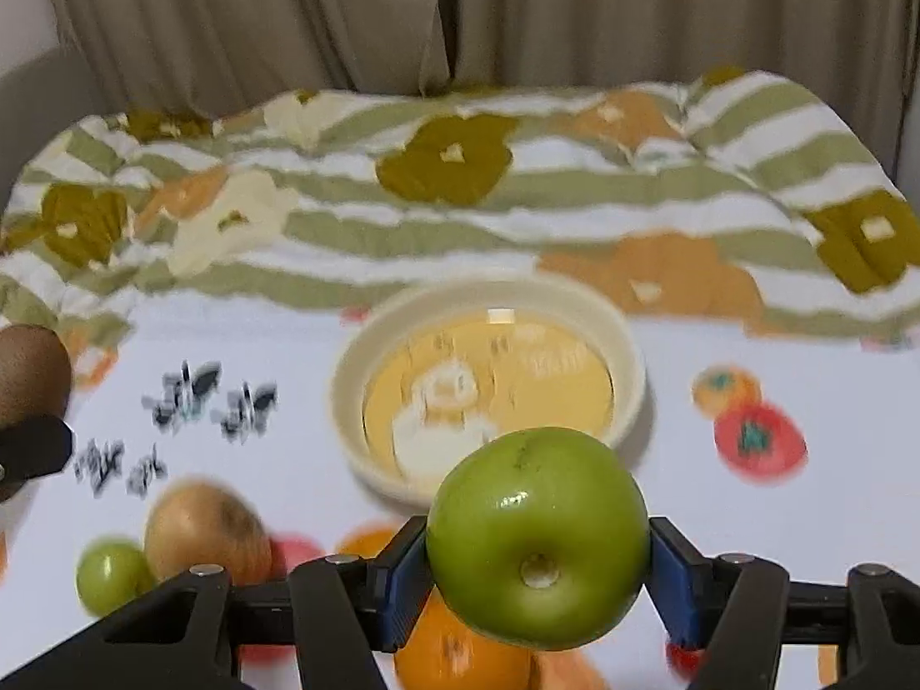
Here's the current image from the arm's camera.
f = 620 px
1. If I poke the kiwi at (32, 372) on its left side, will it slide toward the centre of the photo?
yes
2. A person facing the same way as the camera: which side of the green apple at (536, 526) is the kiwi on for them, left or right?
left
